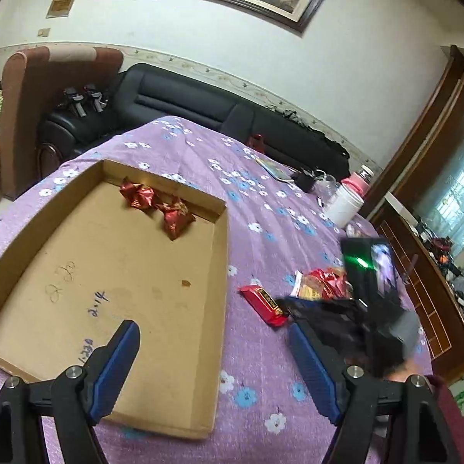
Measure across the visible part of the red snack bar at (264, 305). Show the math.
Actual span ≈ 6.5 cm
Endpoints: (247, 286), (282, 325)
Apparent span = √((282 - 247)² + (325 - 286)²) = 52 px
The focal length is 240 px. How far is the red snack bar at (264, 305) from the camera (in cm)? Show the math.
Depth = focal length · actual span / apparent span = 240 · 6.5 / 52 = 30.0 cm
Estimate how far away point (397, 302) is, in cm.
16.9
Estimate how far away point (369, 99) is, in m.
1.258
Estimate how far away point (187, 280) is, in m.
0.266
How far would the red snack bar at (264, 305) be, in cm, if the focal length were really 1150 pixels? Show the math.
Depth = focal length · actual span / apparent span = 1150 · 6.5 / 52 = 143.8 cm
